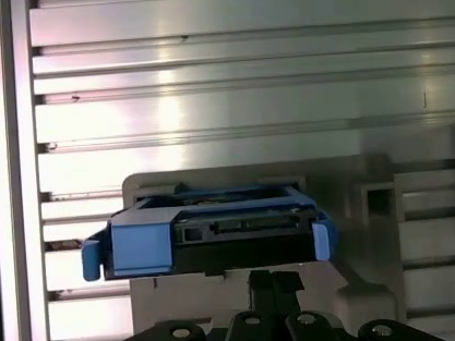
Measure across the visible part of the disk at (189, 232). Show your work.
True size ≈ 11.0 cm
Endpoints: (85, 241), (330, 222)
Size in the image = √((330 - 85)² + (241 - 222)²) = 246 px
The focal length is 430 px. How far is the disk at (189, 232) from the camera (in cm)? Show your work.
Depth = focal length · true size / size in the image = 430 · 11.0 / 246 = 19.2 cm
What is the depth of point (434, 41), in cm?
36.5
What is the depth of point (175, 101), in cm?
35.9
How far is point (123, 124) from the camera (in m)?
0.357
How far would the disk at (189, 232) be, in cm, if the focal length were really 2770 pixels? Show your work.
Depth = focal length · true size / size in the image = 2770 · 11.0 / 246 = 123.9 cm
